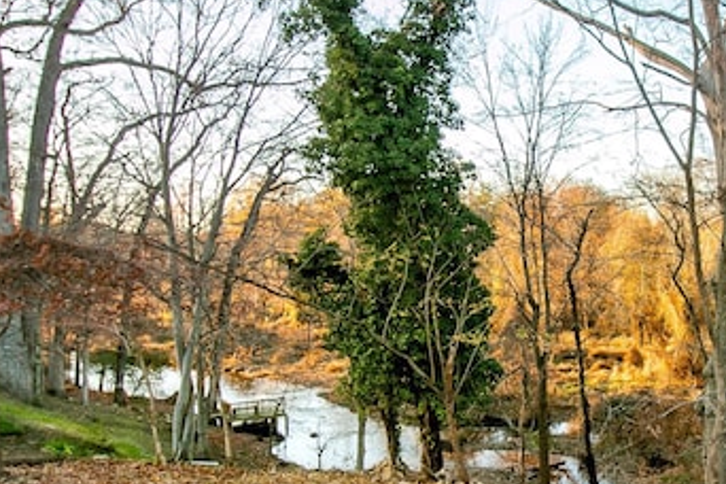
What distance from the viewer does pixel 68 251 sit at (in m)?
10.2

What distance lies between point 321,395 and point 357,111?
2124 centimetres

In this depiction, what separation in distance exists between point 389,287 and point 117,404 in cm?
1777

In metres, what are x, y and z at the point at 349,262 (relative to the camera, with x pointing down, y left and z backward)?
(0.40, 0.27, -14.10)

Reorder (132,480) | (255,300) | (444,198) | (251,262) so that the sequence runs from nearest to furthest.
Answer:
(132,480) → (444,198) → (251,262) → (255,300)

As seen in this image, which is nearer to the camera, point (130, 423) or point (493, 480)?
point (493, 480)

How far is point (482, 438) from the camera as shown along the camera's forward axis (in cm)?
2203

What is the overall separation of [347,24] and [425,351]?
5.64 metres

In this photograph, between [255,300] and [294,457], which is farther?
[294,457]

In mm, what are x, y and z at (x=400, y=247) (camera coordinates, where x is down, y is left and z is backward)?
(105, -624, -12666)

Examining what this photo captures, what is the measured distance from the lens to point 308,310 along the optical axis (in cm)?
1535

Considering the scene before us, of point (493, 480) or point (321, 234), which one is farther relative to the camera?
point (493, 480)

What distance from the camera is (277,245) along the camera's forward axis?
56.4 feet

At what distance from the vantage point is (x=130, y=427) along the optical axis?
849 inches

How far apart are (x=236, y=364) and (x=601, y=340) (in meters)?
12.8

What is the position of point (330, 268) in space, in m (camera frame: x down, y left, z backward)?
(0.52, 0.63, -14.14)

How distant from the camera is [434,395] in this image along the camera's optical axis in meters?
12.7

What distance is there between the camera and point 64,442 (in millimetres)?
13749

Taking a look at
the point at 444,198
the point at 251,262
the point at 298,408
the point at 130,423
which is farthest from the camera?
the point at 298,408

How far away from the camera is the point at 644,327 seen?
24.9m

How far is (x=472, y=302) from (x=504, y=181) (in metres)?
3.37

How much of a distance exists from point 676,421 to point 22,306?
58.1ft

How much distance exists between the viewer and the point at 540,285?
17.0 m
